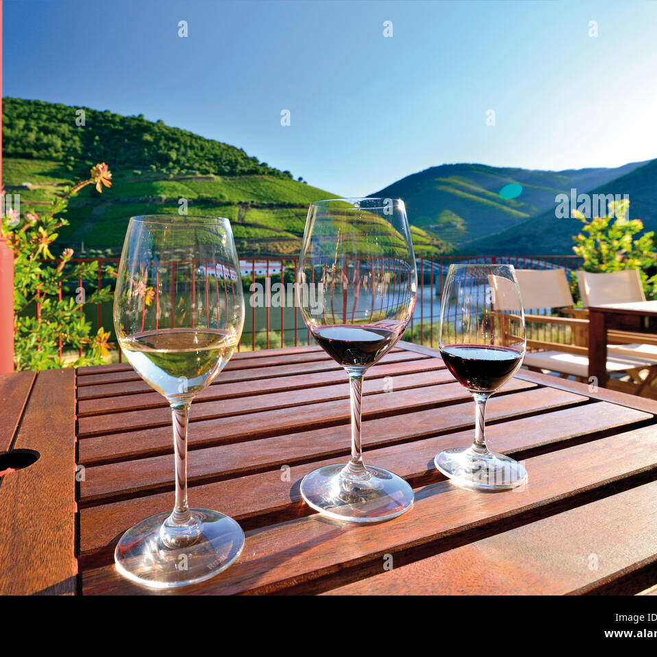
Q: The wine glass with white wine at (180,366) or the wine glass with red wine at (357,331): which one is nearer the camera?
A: wine glass with white wine
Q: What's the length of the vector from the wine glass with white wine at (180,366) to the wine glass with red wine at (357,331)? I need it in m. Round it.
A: 0.12
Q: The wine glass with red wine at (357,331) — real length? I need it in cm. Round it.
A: 22
